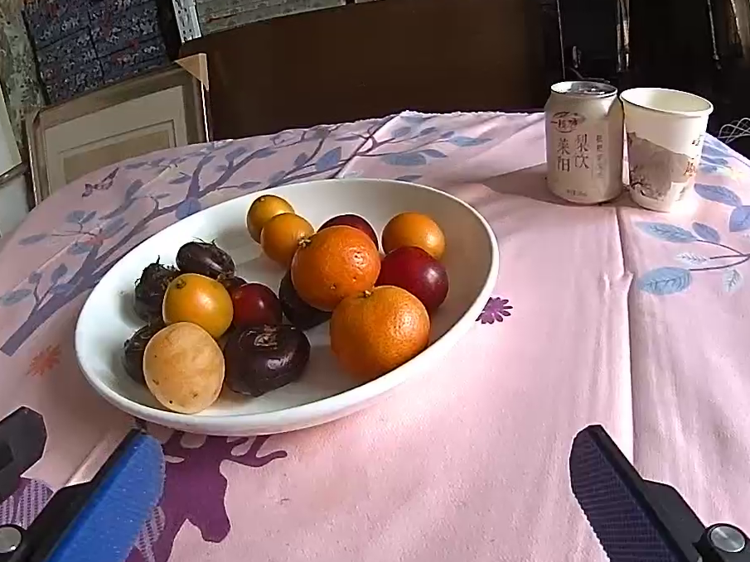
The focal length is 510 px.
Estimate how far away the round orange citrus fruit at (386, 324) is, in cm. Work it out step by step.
Real size ≈ 4.5 cm
Edge pixels: (333, 351), (424, 306)
Size in pixels = √((424 − 333)² + (351 − 306)²) = 102 px
Depth = focal length × real size / size in pixels = 510 × 4.5 / 102 = 22.5 cm
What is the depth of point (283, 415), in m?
0.191
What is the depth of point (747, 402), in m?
0.185
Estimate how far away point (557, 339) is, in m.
0.255
